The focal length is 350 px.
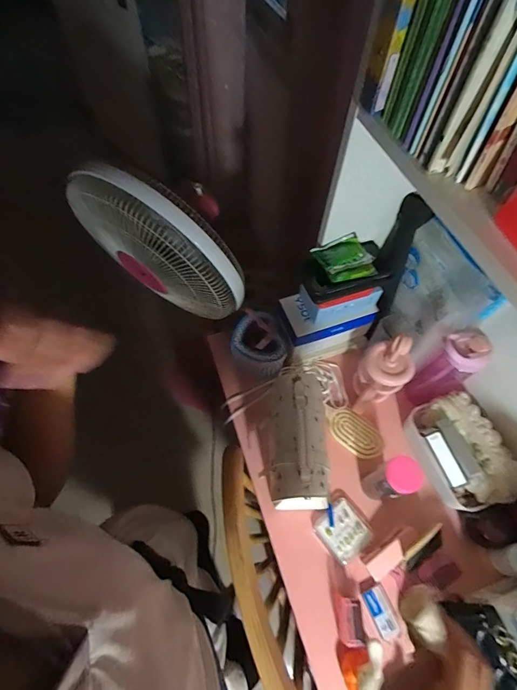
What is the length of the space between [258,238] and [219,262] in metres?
1.130

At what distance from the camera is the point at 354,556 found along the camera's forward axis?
614 millimetres

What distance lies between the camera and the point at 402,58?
35.5 cm

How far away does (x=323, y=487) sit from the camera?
0.508m

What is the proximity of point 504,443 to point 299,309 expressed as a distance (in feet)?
1.457

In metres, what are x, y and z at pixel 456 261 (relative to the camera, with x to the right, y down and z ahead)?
(0.333, -0.141, 0.586)

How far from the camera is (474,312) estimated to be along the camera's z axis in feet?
1.866

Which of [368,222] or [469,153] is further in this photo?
[368,222]

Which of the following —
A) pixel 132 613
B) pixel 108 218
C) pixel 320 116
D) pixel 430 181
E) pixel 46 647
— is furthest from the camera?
pixel 320 116

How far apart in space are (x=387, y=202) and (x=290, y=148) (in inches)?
38.22

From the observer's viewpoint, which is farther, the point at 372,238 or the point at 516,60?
the point at 372,238

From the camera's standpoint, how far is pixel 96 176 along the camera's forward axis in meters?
0.578

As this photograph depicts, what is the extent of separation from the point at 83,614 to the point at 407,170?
0.492 meters

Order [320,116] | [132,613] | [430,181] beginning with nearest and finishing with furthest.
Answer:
[132,613], [430,181], [320,116]

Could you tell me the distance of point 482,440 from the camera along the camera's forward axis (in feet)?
2.005

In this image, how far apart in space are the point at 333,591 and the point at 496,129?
688 millimetres

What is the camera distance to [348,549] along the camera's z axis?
2.015 ft

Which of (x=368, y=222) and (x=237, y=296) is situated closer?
(x=368, y=222)

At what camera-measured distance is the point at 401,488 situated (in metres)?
0.547

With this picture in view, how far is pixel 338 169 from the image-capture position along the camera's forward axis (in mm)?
510

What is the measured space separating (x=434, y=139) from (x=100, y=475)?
1516mm

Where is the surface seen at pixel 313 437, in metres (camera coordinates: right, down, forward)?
(0.084, 0.141, 0.528)

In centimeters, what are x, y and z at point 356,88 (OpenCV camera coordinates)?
(12.0, -31.2, 42.4)
